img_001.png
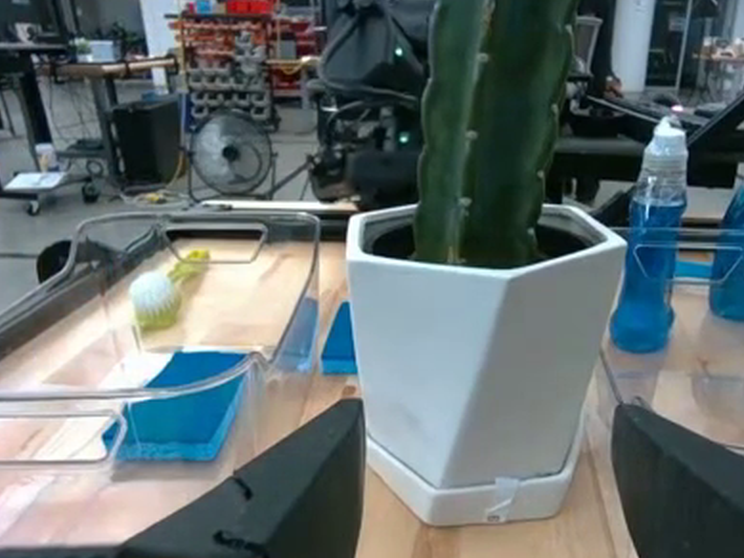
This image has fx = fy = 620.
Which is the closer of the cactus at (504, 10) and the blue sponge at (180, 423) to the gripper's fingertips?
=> The cactus.
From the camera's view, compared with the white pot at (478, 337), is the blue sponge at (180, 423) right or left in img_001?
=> Left.
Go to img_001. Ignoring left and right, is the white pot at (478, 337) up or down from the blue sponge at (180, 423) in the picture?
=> Up.
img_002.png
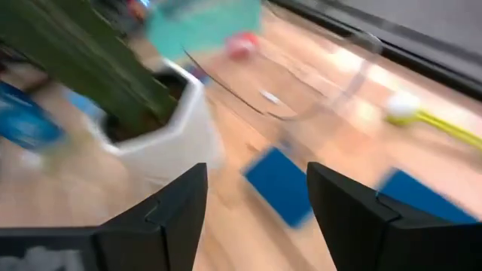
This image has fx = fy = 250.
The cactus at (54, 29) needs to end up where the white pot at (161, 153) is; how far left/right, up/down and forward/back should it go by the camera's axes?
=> Right 5.2cm / down 10.3cm / forward 9.7cm.
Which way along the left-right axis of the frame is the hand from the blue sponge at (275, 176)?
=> Left.
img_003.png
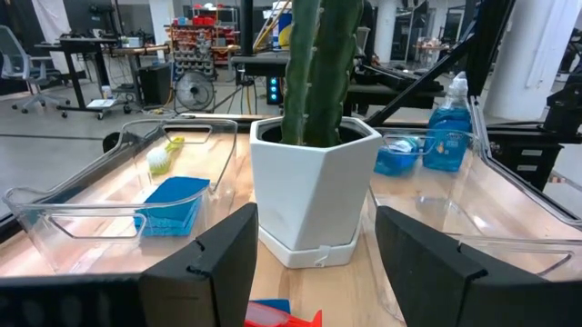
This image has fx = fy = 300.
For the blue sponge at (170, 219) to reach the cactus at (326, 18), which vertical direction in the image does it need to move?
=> Up.
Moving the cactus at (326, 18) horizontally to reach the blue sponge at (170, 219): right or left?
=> Left.
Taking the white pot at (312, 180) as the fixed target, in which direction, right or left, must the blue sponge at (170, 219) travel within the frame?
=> Right.
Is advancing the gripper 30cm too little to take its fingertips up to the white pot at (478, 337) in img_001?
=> Nope.
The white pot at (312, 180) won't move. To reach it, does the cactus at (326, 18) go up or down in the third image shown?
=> Down.
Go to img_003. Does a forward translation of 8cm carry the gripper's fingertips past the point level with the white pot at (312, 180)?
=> Nope.
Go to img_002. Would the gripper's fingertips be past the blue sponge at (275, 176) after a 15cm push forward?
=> Nope.
